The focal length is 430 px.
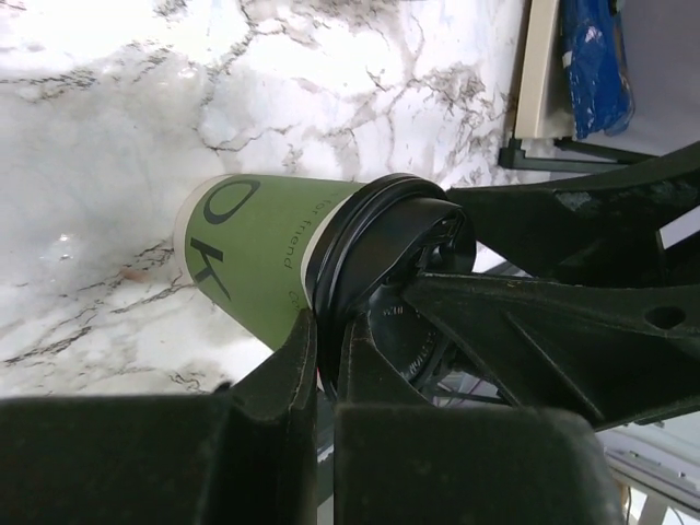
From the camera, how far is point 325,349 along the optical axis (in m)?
0.136

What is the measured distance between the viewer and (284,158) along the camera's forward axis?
0.790 ft

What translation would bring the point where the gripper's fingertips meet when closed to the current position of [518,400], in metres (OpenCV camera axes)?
(0.068, 0.031, 0.009)

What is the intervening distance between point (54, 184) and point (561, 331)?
0.617 ft

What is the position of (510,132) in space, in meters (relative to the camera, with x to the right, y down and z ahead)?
(0.180, -0.154, 0.486)

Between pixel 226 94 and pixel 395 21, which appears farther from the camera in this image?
pixel 395 21

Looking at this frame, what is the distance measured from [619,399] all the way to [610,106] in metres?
0.393

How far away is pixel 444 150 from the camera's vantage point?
381mm

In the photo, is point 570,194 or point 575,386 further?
point 570,194

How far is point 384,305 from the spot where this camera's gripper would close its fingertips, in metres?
0.018

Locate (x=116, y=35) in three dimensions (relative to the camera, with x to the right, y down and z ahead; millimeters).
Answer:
(-89, -88, 160)

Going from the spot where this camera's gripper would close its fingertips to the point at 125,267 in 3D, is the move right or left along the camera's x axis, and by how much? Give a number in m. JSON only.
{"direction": "left", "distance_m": 0.094}

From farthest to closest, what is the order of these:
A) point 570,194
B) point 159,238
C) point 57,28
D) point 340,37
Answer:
point 340,37 > point 159,238 > point 570,194 > point 57,28

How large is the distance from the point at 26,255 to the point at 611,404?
0.702 ft

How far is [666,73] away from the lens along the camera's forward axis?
1.913 feet

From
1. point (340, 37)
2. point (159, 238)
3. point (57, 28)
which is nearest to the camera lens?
point (57, 28)

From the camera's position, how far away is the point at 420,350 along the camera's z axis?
0.572 ft

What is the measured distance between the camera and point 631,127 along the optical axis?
2.045 feet

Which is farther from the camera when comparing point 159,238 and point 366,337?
point 159,238

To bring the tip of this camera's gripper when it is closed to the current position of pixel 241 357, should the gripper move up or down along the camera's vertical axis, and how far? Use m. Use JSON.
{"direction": "down", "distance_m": 0.035}

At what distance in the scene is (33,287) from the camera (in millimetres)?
162

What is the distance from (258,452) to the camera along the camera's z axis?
0.057m

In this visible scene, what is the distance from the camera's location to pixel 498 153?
0.477 meters

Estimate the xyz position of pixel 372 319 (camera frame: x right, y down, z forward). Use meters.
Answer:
(0.007, 0.018, 0.147)

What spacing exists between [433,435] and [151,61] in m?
0.191

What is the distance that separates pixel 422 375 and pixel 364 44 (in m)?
0.204

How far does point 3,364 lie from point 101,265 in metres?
0.050
